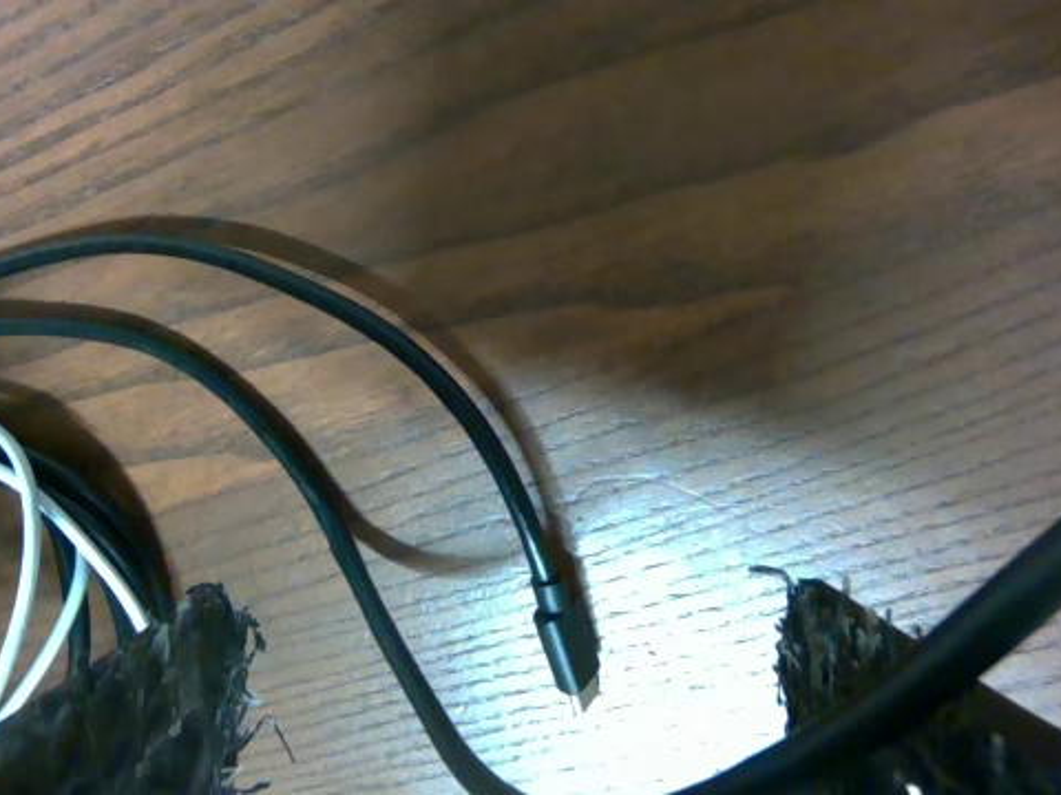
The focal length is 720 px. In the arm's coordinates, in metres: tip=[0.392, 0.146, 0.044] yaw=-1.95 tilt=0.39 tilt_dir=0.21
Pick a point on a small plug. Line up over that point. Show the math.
Small plug: at (560, 619)
Where the gripper would land: (552, 546)
Gap right in the picture ≈ 0.001 m
Gap up in the picture ≈ -0.014 m
Picture right, in the arm's axes = (cos(yaw), sin(yaw)) = (cos(-1.95), sin(-1.95)) = (-0.370, -0.929)
Picture up, in the arm's axes = (-sin(yaw), cos(yaw)) = (0.929, -0.370)
Move = gap right × picture right + gap up × picture up = 0.001 × (-0.370, -0.929) + (-0.014) × (0.929, -0.370) = (-0.013, 0.004) m
Target = tip + move = (0.392, 0.146) + (-0.013, 0.004) = (0.379, 0.150) m
Length of the move = √((-0.013)² + 0.004²) = 0.014 m
Already lined up (within 0.02 m)? 0.014 < 0.02, so yes
